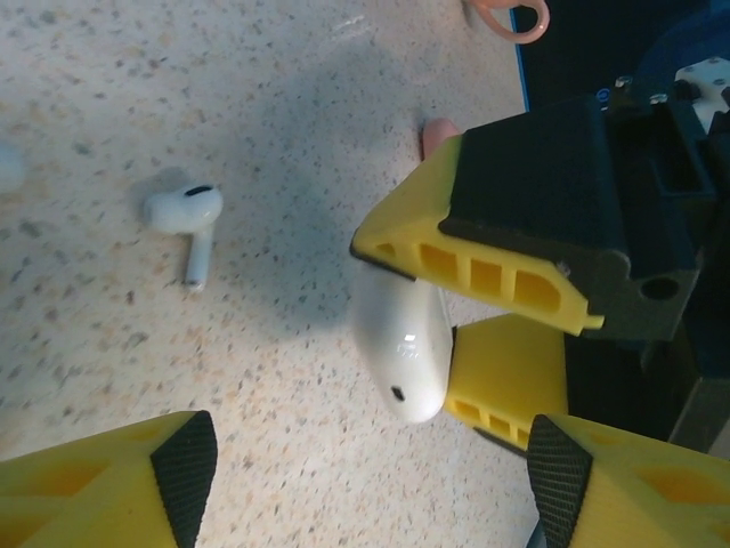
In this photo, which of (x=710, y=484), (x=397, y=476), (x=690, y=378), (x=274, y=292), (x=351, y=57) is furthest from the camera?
(x=351, y=57)

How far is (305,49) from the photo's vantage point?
209 mm

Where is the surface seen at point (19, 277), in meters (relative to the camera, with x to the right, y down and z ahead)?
(-0.082, 0.001, 0.104)

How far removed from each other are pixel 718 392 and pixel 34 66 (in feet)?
0.579

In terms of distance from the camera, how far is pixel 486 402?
14.8cm

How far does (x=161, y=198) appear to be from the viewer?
13.0 centimetres

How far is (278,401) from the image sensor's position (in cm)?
16.5

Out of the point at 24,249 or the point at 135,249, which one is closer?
the point at 24,249

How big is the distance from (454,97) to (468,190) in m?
0.303

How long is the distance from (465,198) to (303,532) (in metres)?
0.141

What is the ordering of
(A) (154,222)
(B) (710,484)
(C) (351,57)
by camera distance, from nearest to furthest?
(B) (710,484), (A) (154,222), (C) (351,57)

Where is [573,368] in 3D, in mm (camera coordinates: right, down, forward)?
(70, 32, 148)

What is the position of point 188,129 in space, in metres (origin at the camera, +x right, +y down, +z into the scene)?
(-0.059, -0.048, 0.149)

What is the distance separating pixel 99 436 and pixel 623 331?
0.101m

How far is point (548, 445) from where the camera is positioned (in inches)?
3.24

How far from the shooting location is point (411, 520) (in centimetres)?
22.7

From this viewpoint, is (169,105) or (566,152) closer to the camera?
(566,152)

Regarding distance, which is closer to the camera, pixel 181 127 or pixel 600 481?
pixel 600 481

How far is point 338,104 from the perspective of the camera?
8.86 inches

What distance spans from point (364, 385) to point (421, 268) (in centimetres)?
11.2

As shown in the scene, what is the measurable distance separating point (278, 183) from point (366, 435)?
0.120 meters

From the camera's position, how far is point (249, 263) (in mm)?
163

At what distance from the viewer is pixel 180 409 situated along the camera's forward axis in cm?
13.3
